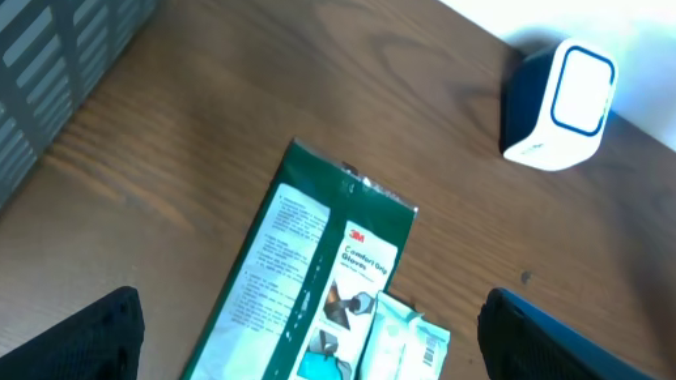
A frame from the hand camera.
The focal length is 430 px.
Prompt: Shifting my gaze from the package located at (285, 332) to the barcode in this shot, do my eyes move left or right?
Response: right

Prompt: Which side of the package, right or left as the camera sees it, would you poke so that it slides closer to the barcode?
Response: left

